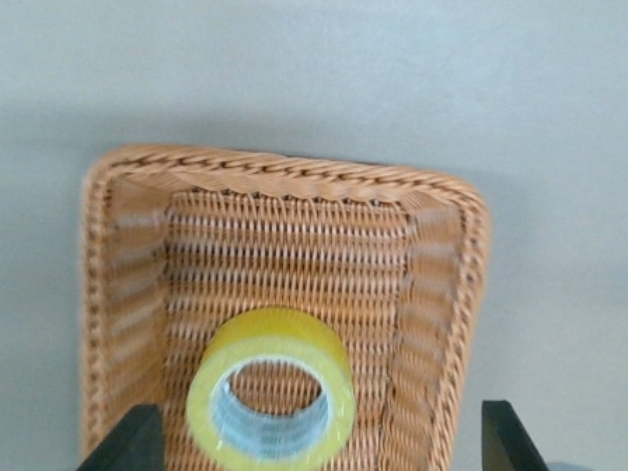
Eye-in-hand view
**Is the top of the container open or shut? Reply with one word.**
Open

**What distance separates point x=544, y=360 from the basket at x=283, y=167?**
25.6 cm

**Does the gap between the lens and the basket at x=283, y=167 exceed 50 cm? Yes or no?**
no

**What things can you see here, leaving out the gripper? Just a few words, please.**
Wicker basket, roll of tape, pale grey surface

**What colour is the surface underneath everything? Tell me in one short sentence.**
The surface is a pale bluish grey.

